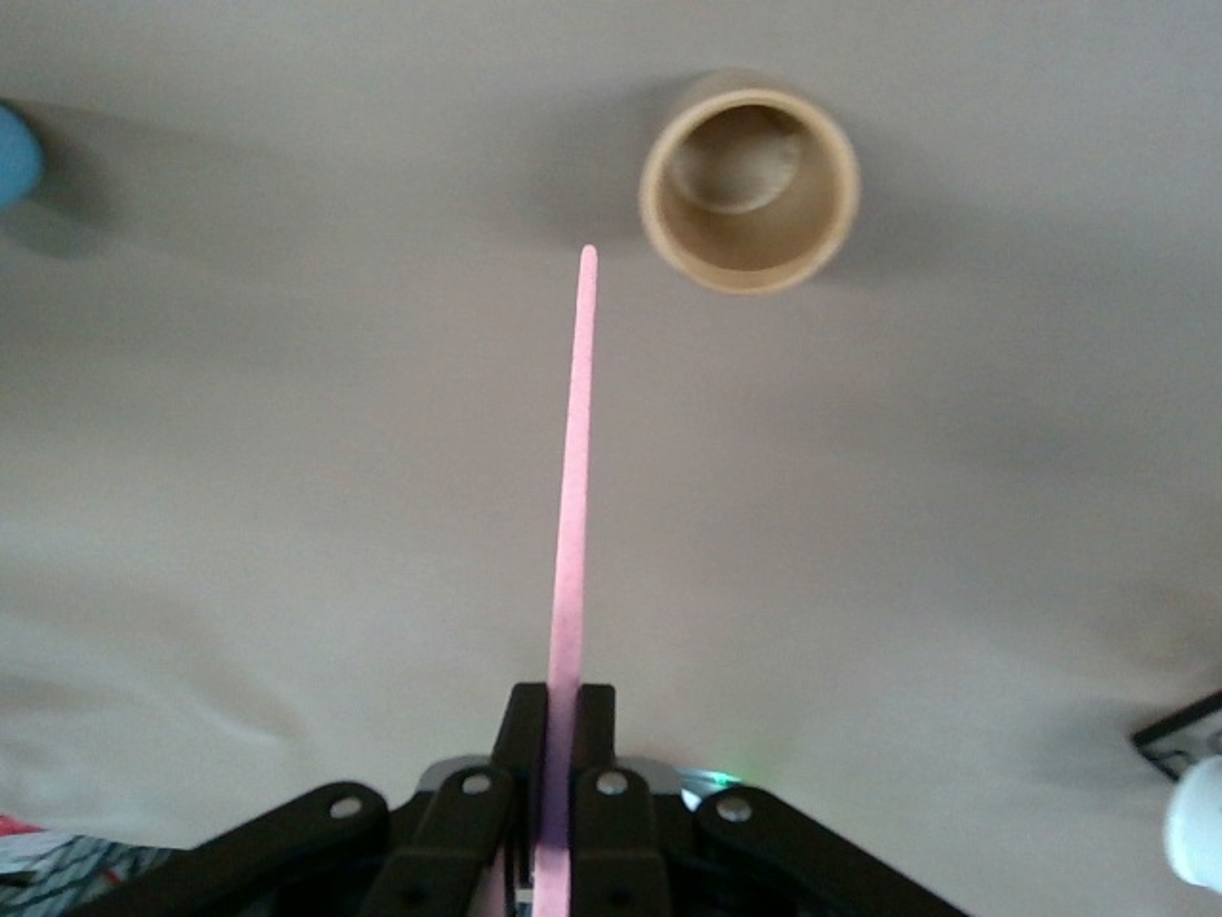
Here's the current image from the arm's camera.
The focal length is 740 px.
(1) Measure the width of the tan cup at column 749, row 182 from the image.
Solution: That'd be about 8.5 cm.
